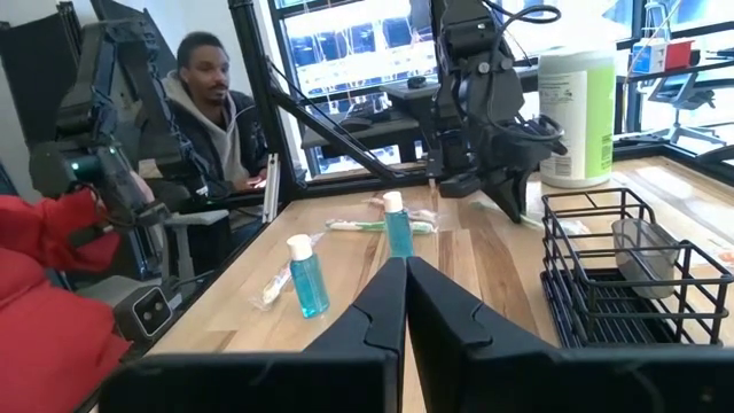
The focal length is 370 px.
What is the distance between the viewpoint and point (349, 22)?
3.402 meters

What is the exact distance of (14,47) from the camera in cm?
246.8

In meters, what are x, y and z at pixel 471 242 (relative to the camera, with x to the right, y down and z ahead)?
(0.129, 0.048, 0.500)

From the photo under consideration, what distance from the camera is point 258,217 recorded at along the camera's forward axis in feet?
2.469

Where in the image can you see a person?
[212,103]

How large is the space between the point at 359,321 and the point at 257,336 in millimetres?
368

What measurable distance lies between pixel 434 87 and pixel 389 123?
0.168 meters

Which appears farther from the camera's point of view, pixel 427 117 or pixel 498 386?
pixel 427 117

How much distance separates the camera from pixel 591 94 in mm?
544

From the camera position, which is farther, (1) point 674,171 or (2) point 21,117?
(2) point 21,117

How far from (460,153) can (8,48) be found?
328.7 cm

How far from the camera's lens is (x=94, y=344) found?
42.0 cm

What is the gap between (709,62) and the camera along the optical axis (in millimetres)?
1946

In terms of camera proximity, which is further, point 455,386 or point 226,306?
point 226,306

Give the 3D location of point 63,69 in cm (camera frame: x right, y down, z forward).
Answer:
(-210.0, -92.2, 247.5)

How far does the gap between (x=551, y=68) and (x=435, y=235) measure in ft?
1.017

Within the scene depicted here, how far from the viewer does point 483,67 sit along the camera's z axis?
41.4 centimetres

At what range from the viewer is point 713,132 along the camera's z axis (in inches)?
116.95
